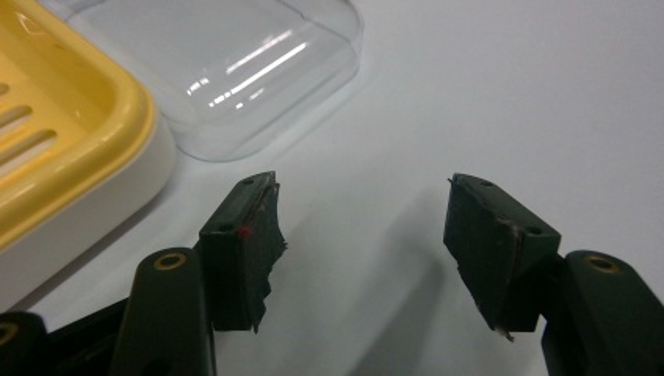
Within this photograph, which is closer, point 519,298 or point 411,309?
point 519,298

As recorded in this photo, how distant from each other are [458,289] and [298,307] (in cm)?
6.3

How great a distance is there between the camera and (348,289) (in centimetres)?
13.2

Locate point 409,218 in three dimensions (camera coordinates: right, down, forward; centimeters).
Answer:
(3.4, 1.3, 14.8)

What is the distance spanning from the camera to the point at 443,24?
0.215 meters

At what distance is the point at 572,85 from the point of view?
0.633 ft

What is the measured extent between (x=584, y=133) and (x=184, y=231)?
201 mm

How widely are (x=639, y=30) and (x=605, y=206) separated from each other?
0.163 meters

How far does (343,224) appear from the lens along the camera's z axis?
14.5cm

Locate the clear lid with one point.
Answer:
(235,71)

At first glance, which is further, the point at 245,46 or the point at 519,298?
the point at 245,46

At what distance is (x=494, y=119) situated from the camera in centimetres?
17.5

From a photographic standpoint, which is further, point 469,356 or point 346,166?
point 346,166

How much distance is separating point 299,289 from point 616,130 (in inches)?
7.14

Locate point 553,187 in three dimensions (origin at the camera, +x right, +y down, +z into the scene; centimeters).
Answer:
(10.2, -0.1, 15.5)

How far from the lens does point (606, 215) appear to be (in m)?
0.150

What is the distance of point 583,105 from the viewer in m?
0.184

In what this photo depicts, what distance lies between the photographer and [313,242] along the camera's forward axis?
141 mm
